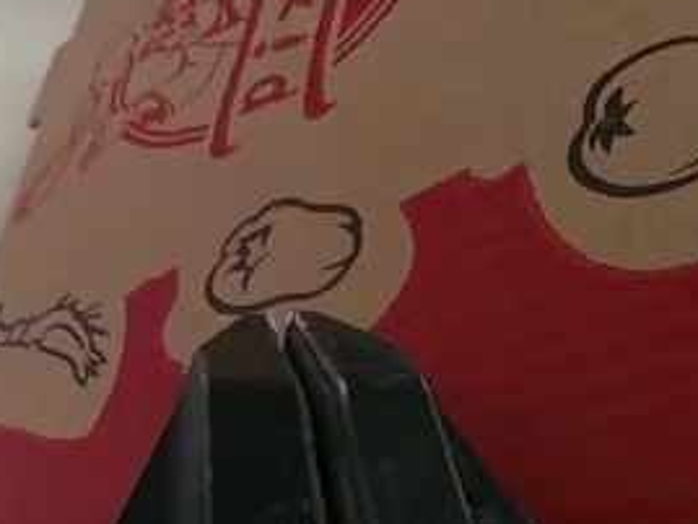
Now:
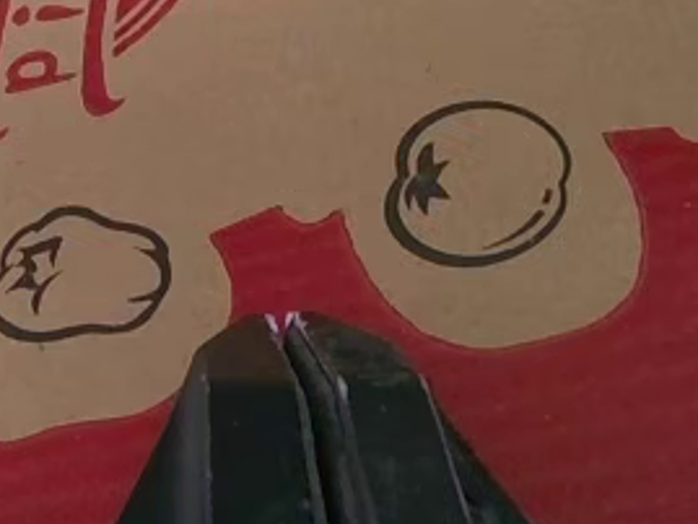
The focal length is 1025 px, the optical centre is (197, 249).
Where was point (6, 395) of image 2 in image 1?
hidden
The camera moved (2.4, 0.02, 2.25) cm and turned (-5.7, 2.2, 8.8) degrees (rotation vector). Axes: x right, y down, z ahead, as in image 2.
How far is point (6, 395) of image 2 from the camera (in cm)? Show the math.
In image 1: hidden, so can't triangulate
Estimated depth ≈ 11.5 cm
